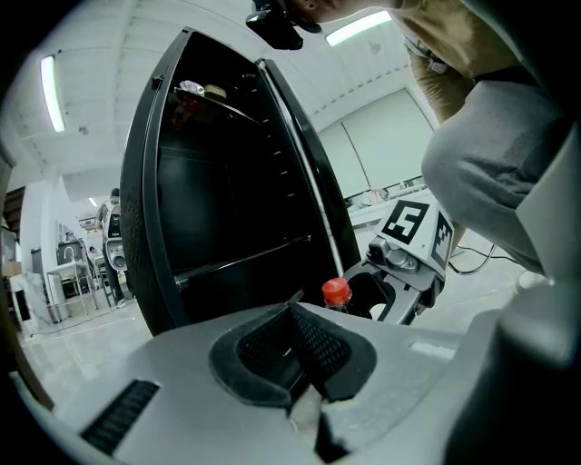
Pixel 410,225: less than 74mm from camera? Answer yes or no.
no
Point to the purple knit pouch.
This image doesn't seem to have a purple knit pouch in it.
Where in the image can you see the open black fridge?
227,182
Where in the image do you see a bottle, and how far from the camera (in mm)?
337,293, 125mm
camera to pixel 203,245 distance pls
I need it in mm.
388mm.
